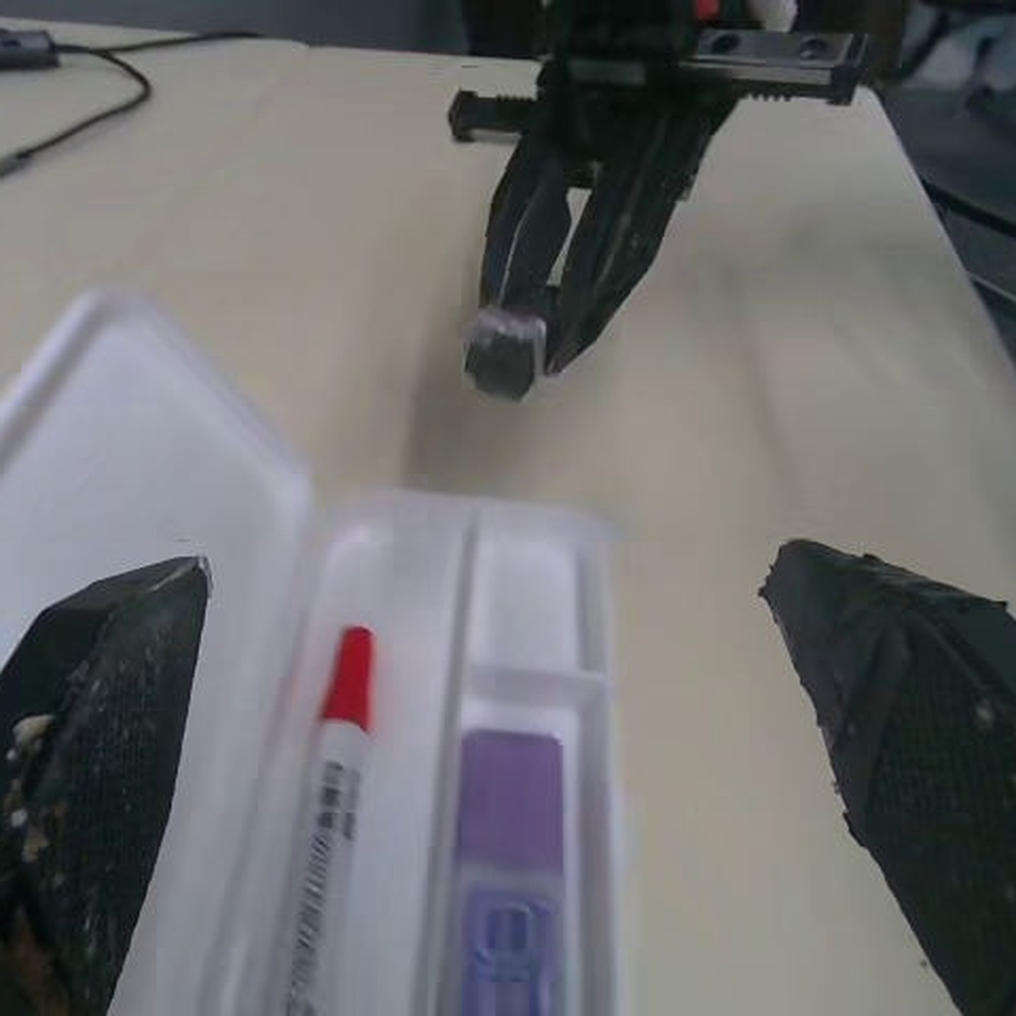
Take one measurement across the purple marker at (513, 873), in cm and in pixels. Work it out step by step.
True size ~ 2.3 cm
Endpoints: (456, 873), (561, 873)
Size in pixels = 561 - 456 = 105 px
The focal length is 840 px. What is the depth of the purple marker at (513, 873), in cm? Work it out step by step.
Distance = focal length * true size / size in pixels = 840 * 2.3 / 105 = 18.4 cm
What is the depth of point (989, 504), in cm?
28.6
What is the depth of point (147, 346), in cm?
21.5
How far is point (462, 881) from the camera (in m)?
0.184
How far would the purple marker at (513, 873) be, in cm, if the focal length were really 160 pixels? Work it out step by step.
Distance = focal length * true size / size in pixels = 160 * 2.3 / 105 = 3.5 cm
